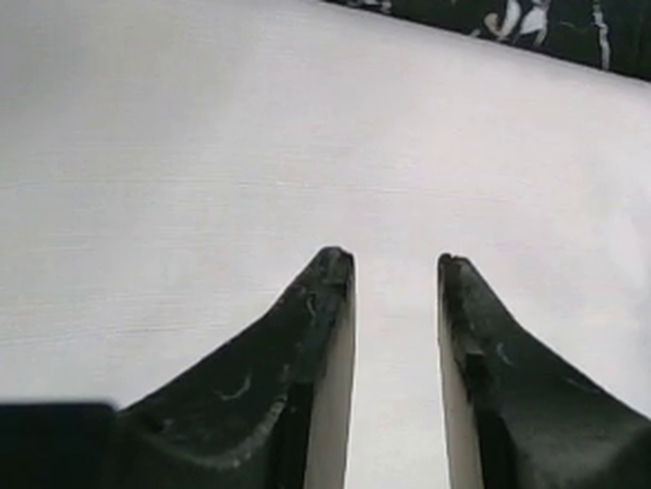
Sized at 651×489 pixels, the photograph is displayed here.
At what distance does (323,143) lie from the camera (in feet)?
0.751

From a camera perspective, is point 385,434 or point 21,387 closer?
point 21,387

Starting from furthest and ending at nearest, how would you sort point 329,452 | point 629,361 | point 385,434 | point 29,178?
point 629,361, point 385,434, point 29,178, point 329,452

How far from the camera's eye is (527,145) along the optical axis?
26.7 centimetres

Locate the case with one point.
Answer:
[145, 130]

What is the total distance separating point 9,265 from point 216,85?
0.201 ft

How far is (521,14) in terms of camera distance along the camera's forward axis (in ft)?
0.818

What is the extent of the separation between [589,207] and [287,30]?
133 mm

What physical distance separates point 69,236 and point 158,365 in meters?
0.042

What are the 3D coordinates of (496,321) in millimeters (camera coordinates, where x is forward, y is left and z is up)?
(109, -22, -10)

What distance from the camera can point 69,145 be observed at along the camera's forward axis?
7.72 inches

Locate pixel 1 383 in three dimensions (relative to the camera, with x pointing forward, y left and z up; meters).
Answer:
(0.206, 0.073, -0.031)

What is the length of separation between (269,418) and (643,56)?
245mm

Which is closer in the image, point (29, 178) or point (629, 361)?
point (29, 178)

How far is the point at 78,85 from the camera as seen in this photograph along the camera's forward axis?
0.193 metres

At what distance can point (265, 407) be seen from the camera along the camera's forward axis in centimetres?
8.3

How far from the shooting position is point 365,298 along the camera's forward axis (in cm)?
25.3

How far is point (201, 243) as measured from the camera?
22.1cm
